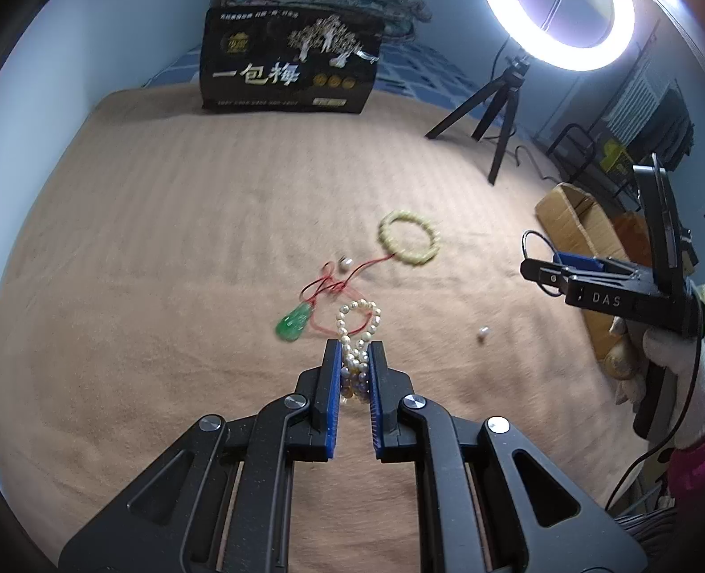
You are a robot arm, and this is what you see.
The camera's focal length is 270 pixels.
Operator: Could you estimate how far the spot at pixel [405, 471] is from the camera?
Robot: 6.0 inches, roughly.
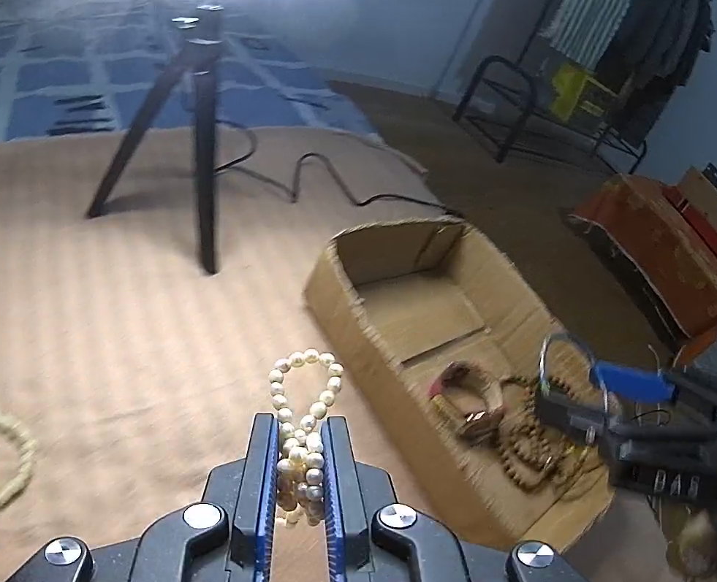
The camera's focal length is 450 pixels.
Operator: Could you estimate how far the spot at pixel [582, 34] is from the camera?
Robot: 60.6 inches, roughly.
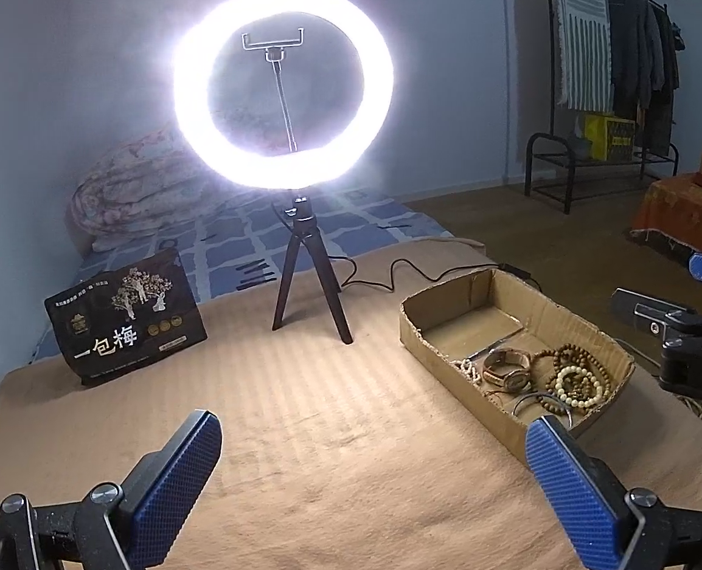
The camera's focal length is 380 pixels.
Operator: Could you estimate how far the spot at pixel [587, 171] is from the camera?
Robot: 81.4 inches, roughly.
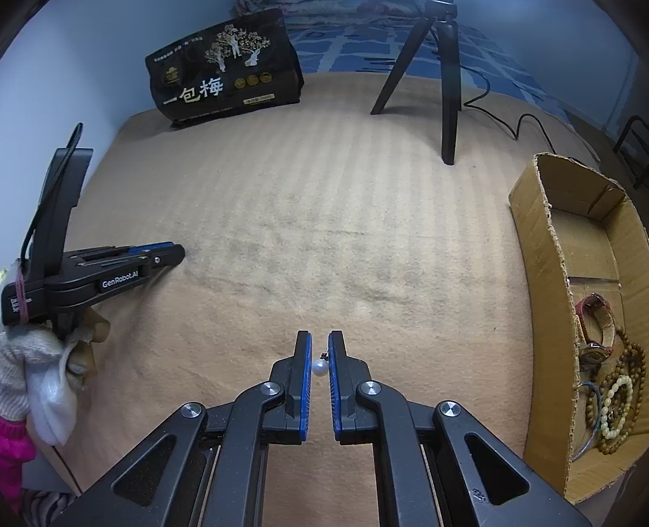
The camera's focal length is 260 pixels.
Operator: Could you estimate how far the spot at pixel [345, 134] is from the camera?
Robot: 10.4 inches, roughly.
